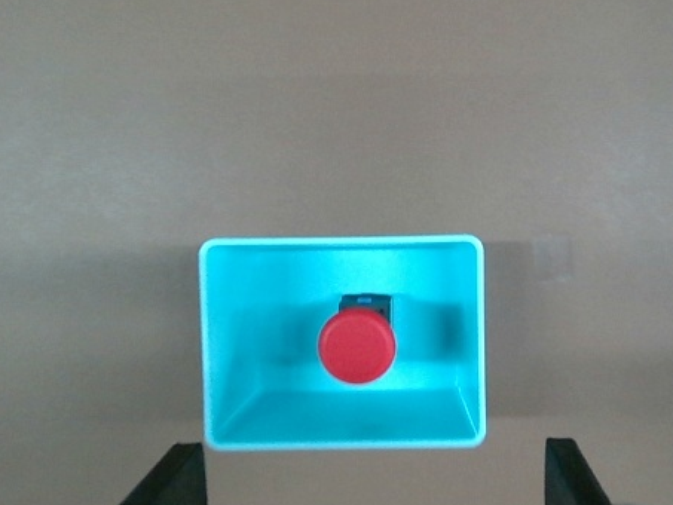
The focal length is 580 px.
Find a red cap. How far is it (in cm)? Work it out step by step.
Position in the image: (358, 346)
Edge pixels: (318, 345), (395, 345)
Size in the image = 395 - 318 = 77 px
Actual size: about 3.8 cm
Depth = focal length * actual size / size in the image = 580 * 3.8 / 77 = 28.6 cm
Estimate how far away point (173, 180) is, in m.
0.36
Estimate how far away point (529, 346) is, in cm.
36.3
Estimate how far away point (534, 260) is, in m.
0.36
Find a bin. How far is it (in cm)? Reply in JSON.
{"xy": [477, 321], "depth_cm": 29.3}
